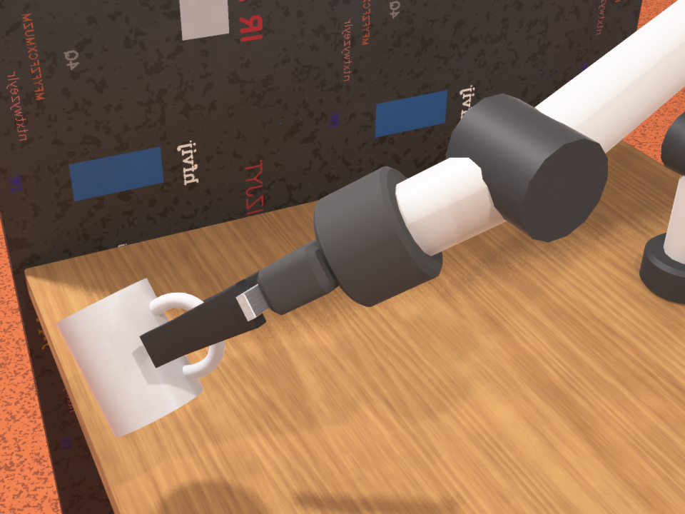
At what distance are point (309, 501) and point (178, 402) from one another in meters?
0.136

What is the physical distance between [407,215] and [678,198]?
0.425 metres

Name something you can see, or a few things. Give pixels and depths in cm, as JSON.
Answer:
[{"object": "mug", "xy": [128, 360], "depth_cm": 60.7}]

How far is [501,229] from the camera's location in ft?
3.289

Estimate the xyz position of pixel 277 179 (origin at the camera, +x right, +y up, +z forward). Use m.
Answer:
(-0.068, 0.081, 1.009)

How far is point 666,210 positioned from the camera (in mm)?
1041

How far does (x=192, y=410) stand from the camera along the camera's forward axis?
30.19 inches

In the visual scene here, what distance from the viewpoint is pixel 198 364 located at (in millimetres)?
623

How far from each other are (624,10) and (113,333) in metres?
0.760

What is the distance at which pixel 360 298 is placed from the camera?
557 millimetres

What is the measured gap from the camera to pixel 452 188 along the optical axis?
531 millimetres

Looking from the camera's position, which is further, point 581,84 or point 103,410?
point 103,410

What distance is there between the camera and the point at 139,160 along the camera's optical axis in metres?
0.926

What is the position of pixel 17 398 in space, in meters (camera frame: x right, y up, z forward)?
(-0.636, -0.277, 1.897)

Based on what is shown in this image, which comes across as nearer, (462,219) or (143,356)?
(462,219)

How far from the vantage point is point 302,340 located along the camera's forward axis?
33.21 inches

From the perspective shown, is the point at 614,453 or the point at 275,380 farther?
the point at 275,380
